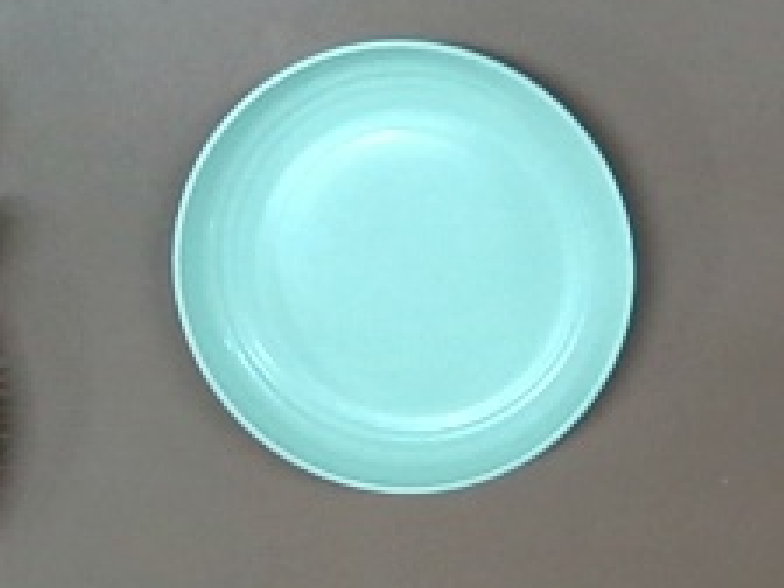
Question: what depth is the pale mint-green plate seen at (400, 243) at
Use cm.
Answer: About 60.0 centimetres from the camera.

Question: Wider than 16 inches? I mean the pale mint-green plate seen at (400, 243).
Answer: no

